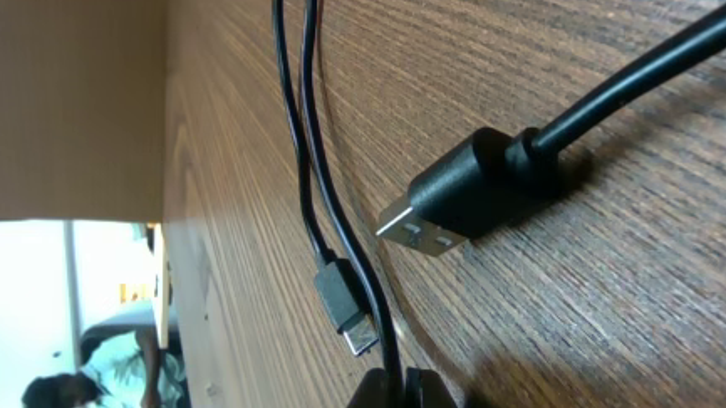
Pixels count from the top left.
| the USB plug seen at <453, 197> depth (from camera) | 0.07 m |
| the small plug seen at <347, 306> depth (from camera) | 0.13 m |
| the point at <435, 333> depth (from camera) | 0.10 m |
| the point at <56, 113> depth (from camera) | 0.60 m |
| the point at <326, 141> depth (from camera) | 0.15 m |
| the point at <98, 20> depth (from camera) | 0.57 m |
